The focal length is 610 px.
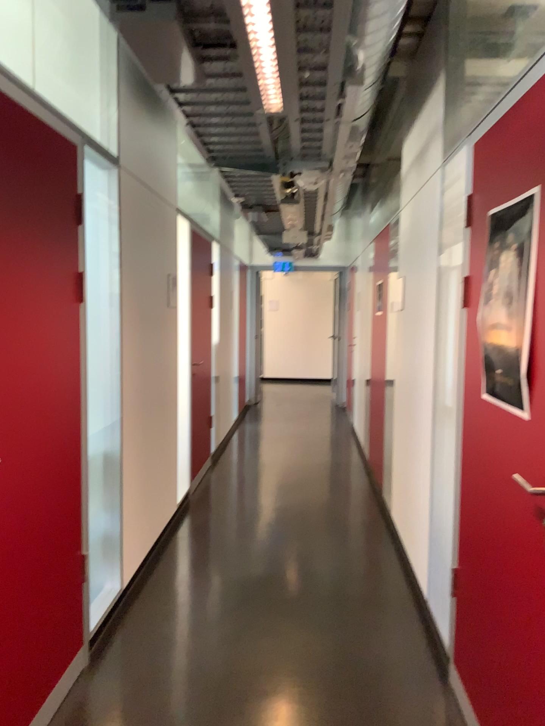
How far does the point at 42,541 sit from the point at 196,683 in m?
0.88

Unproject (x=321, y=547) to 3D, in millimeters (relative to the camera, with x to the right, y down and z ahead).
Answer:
(293, 1161, 3764)

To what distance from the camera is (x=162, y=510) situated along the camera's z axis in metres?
3.91

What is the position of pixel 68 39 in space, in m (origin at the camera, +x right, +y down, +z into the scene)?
(-0.95, -1.49, 2.80)

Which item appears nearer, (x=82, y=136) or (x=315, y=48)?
(x=315, y=48)

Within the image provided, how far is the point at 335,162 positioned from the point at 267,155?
37 cm

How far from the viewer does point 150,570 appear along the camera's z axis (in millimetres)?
3395

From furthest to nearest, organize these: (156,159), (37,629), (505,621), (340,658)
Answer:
1. (156,159)
2. (340,658)
3. (37,629)
4. (505,621)

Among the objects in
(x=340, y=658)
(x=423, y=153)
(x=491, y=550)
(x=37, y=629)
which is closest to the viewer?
(x=491, y=550)

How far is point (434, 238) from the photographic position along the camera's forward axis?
287 centimetres

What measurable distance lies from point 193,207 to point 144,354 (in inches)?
71.5

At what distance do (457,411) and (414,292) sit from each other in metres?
1.08

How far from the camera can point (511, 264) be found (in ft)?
5.66

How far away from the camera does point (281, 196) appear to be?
450 centimetres

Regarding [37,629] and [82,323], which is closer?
[37,629]

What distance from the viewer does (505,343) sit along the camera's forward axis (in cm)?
177

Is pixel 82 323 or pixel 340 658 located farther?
pixel 340 658

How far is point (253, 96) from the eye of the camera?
2168mm

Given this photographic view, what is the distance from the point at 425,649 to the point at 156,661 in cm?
116

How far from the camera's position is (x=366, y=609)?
2.98 m

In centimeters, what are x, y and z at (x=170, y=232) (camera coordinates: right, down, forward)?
(-67, -83, 393)

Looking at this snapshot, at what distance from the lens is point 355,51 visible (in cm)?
200

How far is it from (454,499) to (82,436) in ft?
4.91
